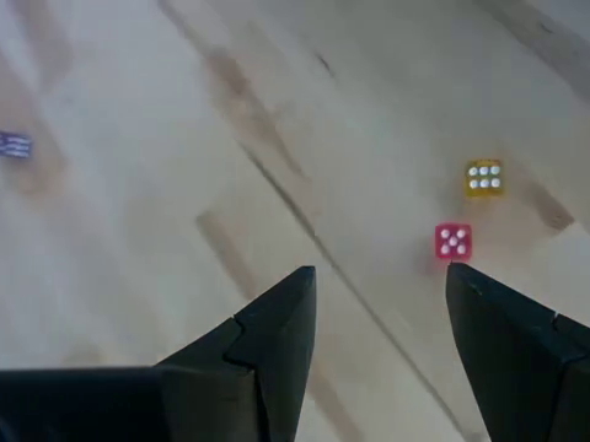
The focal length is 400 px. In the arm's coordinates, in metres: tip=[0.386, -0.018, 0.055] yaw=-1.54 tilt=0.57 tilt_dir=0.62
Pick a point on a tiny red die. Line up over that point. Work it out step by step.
Tiny red die: at (454, 241)
Where the gripper would land: (427, 278)
Gap right in the image ~ 0.012 m
Gap up in the image ~ 0.015 m
Image right, in the arm's axes = (cos(yaw), sin(yaw)) = (cos(-1.54), sin(-1.54)) = (0.031, -1.000)
Image up, in the arm's axes = (-sin(yaw), cos(yaw)) = (1.000, 0.031)
Move = gap right * image right + gap up * image up = 0.012 * (0.031, -1.000) + 0.015 * (1.000, 0.031) = (0.015, -0.012) m
Goal = tip + move = (0.386, -0.018) + (0.015, -0.012) = (0.401, -0.030) m
Distance to move = sqrt(0.015**2 + (-0.012)**2) = 0.019 m
Lined up before the move (within 0.02 m)? 0.019 < 0.02, so yes
